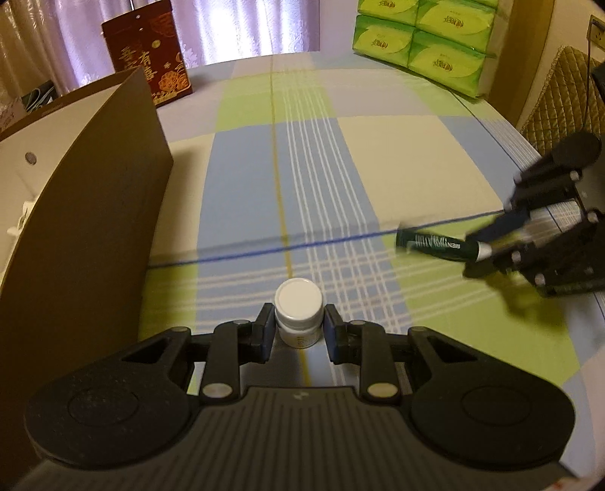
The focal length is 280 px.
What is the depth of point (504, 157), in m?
0.278
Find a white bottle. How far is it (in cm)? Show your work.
Location: (299, 300)
Edge pixels: (275, 313), (323, 313)
Size in the image = 323 - 275 = 48 px
True size ≈ 2.1 cm
Distance = focal length * true size / size in the image = 280 * 2.1 / 48 = 12.2 cm
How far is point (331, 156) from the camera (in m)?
0.272
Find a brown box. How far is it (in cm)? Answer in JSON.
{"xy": [141, 36], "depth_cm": 25.3}
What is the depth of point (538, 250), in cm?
12.8
